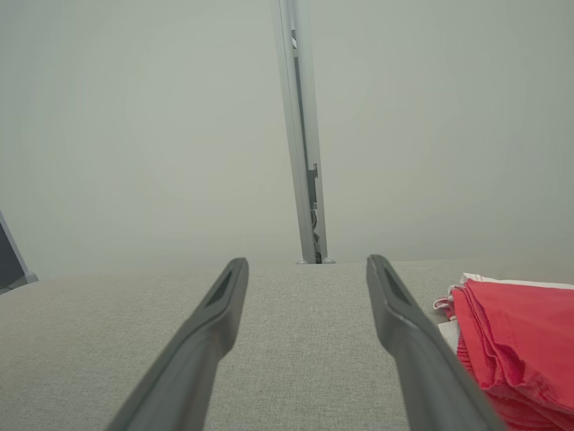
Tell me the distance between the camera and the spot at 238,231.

83 cm

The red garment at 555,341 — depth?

21 cm

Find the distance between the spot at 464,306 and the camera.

28 cm

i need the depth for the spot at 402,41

65 cm

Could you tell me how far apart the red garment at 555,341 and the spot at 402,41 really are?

65 cm

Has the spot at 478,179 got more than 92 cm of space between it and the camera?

nope

